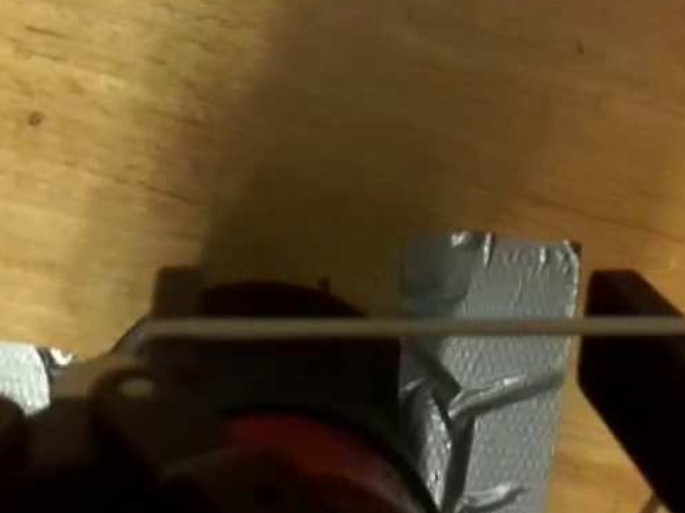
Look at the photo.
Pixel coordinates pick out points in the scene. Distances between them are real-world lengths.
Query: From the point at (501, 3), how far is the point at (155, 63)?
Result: roughly 0.094 meters
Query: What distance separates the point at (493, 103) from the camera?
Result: roughly 0.279 meters
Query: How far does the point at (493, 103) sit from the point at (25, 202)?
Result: roughly 0.131 meters
